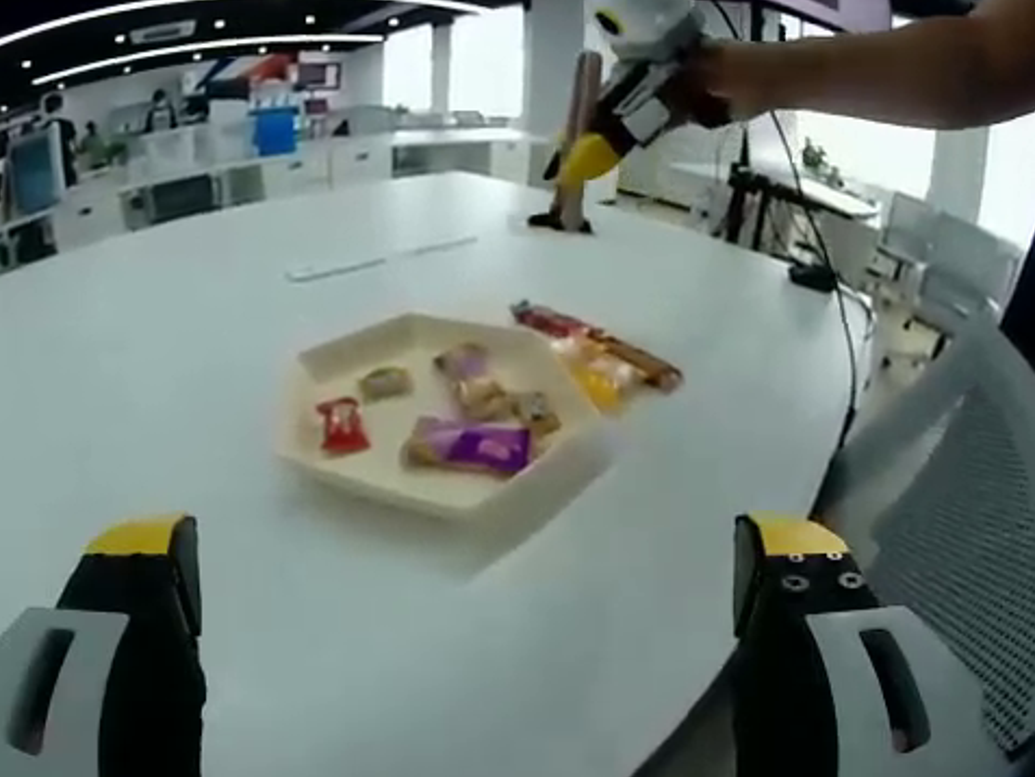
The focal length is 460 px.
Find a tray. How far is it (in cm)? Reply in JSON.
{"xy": [326, 372], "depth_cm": 35.1}
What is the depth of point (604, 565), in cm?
21.4
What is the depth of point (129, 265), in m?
0.645
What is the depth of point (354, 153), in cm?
245.3
